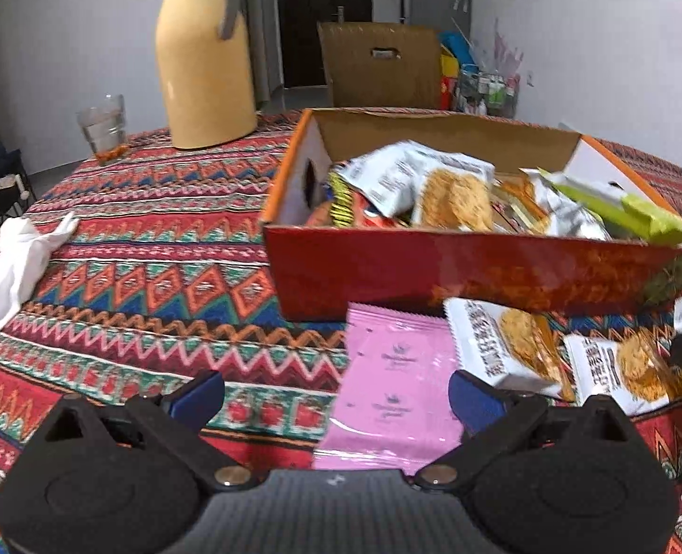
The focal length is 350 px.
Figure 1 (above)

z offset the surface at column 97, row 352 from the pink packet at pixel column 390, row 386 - 1.4 inches
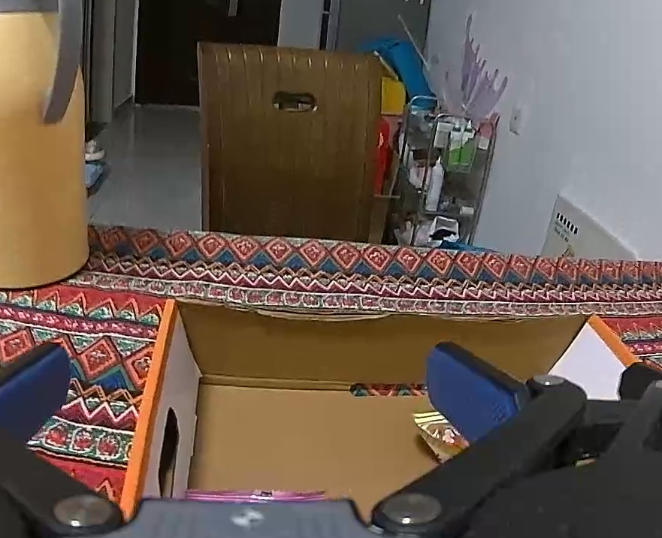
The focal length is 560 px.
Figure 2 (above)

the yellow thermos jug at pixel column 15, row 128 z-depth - 15.7 inches
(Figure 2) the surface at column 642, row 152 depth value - 47.1 inches
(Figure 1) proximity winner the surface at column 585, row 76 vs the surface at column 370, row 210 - The surface at column 370, row 210
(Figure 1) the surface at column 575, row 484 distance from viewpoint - 1.8 inches
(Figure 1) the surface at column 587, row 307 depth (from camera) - 7.9 inches
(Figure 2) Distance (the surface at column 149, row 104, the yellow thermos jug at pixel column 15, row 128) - 175.5 inches
